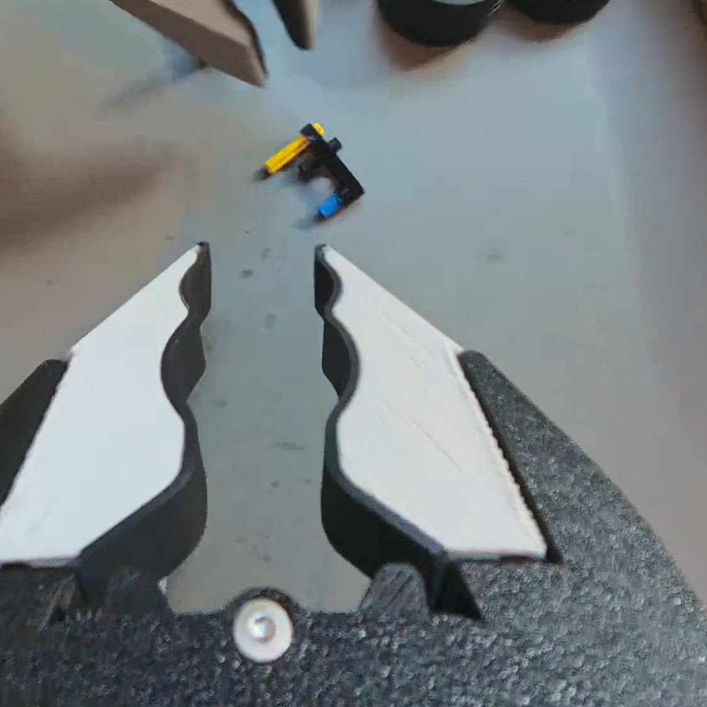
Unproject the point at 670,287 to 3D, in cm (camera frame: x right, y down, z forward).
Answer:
(10.3, -2.5, 19.2)

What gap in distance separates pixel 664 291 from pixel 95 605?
0.194 meters

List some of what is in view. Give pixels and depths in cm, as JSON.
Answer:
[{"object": "counter", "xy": [580, 287], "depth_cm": 18.8}]

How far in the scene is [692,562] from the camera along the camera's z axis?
0.192 m

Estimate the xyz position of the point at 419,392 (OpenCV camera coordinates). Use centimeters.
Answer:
(1.0, 0.6, 9.1)

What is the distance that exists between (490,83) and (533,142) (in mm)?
26

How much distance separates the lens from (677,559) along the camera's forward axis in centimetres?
19.2

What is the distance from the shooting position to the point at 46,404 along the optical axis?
3.03 inches

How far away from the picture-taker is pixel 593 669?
0.200ft

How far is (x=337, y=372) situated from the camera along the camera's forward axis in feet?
0.355

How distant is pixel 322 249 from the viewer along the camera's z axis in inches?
5.52

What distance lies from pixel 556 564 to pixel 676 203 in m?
0.168

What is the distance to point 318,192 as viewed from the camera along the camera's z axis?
17.5 centimetres

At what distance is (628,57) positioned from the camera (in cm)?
19.1
